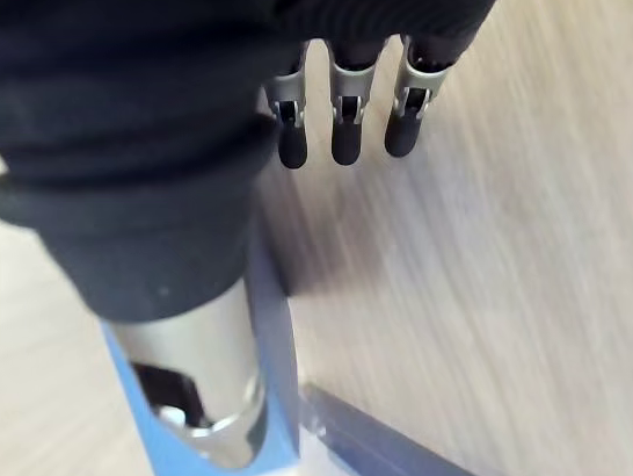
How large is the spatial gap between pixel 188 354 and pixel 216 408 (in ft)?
0.05

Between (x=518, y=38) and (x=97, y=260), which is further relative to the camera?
(x=518, y=38)

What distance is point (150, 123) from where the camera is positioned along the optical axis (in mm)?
42

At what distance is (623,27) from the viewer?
0.08m

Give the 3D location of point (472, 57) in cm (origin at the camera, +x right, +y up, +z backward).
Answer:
(4.7, 5.5, -10.9)

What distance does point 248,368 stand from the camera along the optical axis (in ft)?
0.22

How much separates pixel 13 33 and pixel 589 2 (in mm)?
108

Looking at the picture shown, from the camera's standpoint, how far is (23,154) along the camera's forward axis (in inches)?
1.62

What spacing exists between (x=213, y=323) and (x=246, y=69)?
0.133 feet

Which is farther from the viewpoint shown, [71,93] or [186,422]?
[186,422]

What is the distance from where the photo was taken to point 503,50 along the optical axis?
0.327 feet

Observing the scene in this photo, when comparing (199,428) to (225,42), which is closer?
(225,42)

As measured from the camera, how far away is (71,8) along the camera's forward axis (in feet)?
0.11

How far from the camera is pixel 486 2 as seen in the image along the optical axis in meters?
0.06

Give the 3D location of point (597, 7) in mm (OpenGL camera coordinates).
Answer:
(63, 52, -79)

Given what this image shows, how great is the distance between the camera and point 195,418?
0.07m

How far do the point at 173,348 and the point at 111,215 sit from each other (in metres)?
0.03

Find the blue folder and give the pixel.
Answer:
(279, 389)
